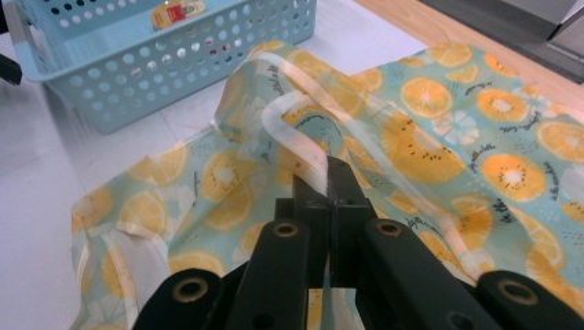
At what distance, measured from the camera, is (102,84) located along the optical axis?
0.841 feet

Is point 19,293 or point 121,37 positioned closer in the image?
point 19,293

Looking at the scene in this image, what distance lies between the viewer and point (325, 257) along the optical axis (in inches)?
3.22

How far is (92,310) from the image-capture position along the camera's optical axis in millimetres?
199

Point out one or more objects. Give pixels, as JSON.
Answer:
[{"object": "cloth", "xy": [441, 145]}]

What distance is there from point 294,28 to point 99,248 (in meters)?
0.292

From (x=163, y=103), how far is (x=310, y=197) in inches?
10.75

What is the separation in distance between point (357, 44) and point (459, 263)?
265mm

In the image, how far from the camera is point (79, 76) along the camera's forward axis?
0.239m

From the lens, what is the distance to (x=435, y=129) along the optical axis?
11.08 inches

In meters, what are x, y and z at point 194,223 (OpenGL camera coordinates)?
(-0.077, -0.047, -0.239)

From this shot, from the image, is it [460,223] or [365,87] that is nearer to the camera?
[460,223]

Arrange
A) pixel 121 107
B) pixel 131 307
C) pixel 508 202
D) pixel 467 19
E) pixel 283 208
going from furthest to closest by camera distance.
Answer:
pixel 467 19, pixel 121 107, pixel 508 202, pixel 131 307, pixel 283 208

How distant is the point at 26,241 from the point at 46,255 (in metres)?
0.025

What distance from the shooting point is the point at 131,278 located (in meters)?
0.216

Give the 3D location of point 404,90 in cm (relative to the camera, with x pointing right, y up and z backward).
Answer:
(11.6, 7.7, -30.7)

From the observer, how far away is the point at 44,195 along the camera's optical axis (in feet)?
0.869

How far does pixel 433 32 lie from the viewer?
396 mm
